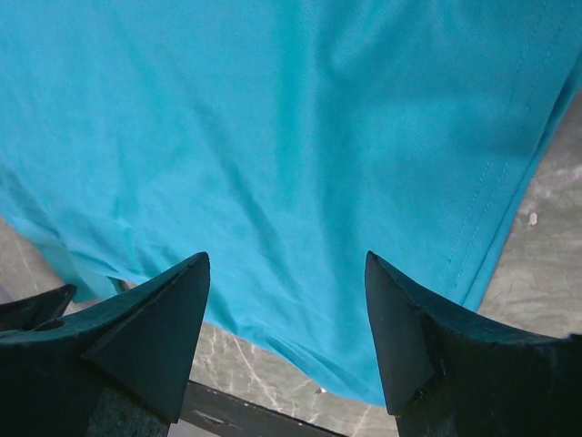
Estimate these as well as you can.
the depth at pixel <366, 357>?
About 29.5cm

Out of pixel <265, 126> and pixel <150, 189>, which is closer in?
Pixel <265, 126>

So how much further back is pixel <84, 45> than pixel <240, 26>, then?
About 6.0cm

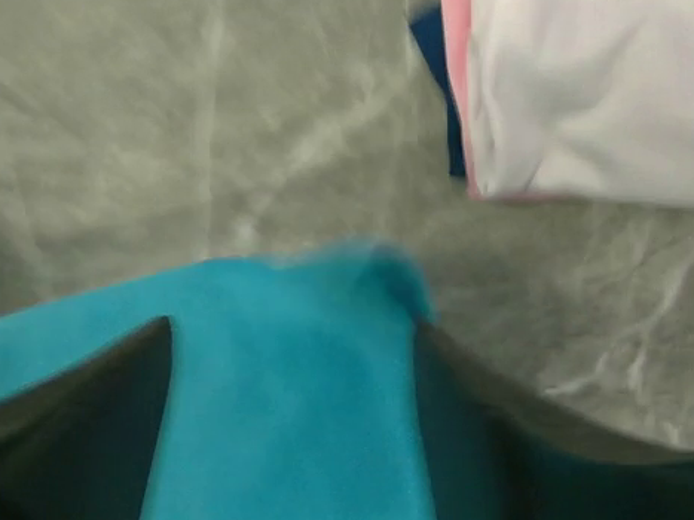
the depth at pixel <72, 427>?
About 8.5cm

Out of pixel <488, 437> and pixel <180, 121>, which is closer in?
Pixel <488, 437>

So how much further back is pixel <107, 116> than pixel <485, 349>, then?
About 4.9cm

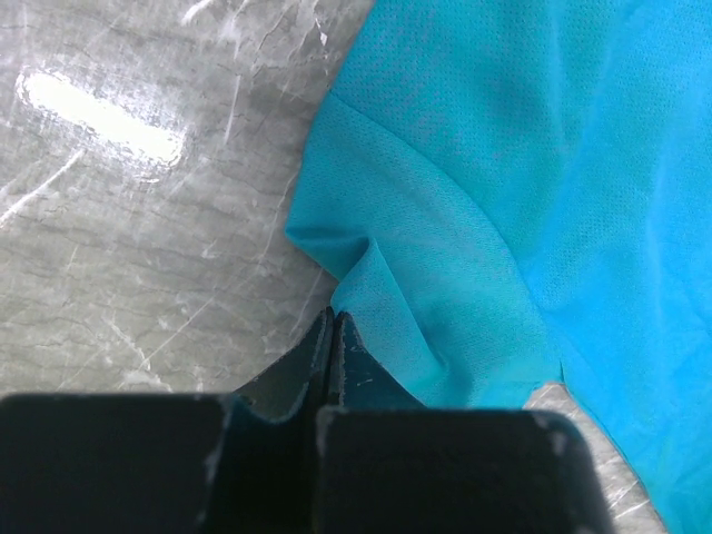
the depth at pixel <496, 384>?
About 19.3cm

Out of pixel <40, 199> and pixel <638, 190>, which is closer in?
Pixel <40, 199>

